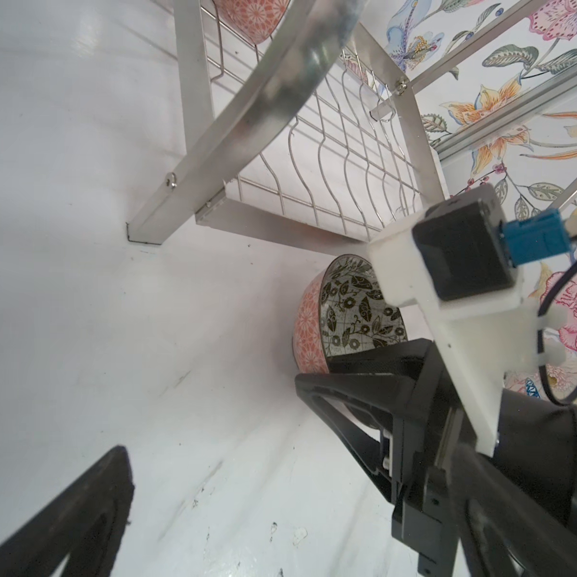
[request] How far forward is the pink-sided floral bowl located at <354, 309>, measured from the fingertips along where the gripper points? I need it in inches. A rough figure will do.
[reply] 6 inches.
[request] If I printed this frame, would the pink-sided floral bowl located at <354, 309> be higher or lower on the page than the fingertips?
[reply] Higher.
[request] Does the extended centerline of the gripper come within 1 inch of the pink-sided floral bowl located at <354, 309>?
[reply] no
